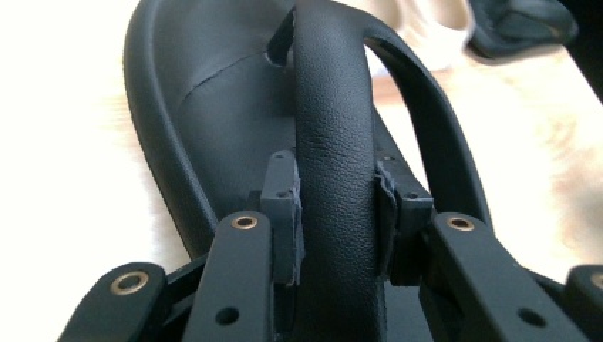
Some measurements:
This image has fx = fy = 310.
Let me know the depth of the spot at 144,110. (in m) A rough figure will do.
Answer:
0.09 metres
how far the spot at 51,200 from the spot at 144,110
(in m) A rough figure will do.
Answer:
0.11 metres
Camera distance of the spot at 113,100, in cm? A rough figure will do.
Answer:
19 centimetres
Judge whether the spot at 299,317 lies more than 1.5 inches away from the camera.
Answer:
yep
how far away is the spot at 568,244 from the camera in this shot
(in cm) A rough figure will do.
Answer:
31 centimetres
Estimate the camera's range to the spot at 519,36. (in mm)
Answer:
406 millimetres
